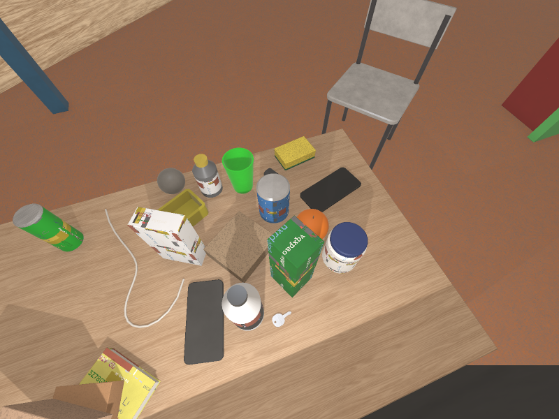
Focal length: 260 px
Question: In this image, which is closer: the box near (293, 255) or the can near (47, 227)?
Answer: That would be the box.

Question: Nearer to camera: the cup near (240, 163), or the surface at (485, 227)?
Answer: Should be the cup near (240, 163).

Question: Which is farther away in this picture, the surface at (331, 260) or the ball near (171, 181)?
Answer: the ball near (171, 181)

